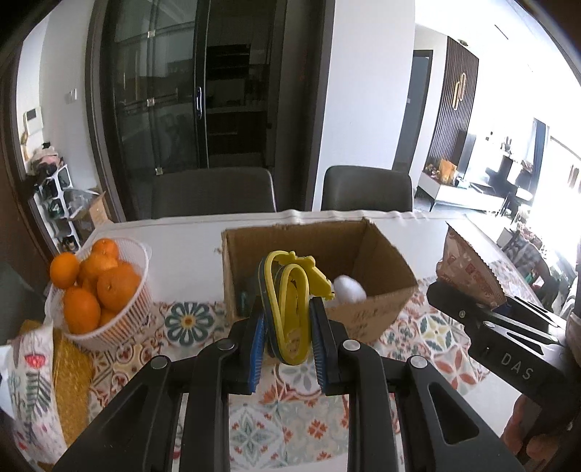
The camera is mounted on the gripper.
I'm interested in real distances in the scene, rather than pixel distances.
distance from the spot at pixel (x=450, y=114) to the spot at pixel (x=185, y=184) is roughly 117.5 inches
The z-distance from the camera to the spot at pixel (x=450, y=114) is 72.0 inches.
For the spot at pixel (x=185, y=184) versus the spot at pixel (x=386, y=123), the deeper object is the spot at pixel (x=386, y=123).
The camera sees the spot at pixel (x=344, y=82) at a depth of 40.8 inches.
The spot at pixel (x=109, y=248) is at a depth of 13.8 inches.
